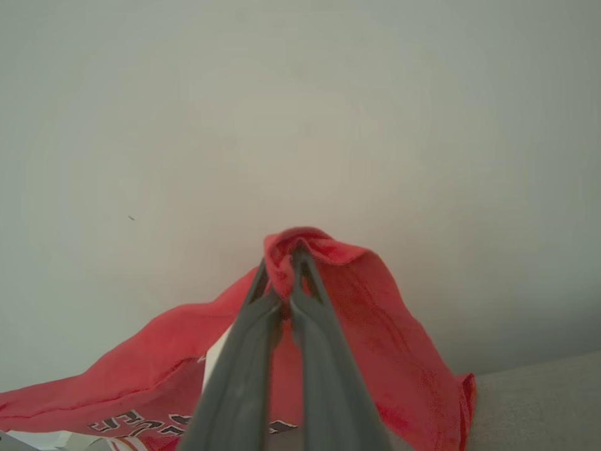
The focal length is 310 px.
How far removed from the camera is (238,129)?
0.25 m

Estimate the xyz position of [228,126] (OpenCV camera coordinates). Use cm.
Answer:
(-5.8, -7.9, 24.7)

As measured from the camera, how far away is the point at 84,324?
392 millimetres

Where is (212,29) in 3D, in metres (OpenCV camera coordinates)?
(-0.063, -0.141, 0.217)

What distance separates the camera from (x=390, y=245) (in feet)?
0.95

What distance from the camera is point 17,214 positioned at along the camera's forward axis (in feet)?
1.02

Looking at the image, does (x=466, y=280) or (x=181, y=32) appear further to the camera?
(x=466, y=280)

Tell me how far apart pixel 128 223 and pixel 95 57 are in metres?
0.15

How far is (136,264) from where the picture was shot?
0.33m

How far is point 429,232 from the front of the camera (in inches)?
11.02

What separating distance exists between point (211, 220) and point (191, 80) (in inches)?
4.81

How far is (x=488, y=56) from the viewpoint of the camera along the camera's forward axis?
20.6 centimetres

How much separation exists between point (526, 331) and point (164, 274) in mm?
399

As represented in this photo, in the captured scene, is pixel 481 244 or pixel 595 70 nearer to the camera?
pixel 595 70

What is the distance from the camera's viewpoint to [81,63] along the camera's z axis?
0.824 feet

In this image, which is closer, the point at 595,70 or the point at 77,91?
the point at 595,70

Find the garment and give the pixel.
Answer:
(373,326)

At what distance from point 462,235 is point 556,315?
152 mm
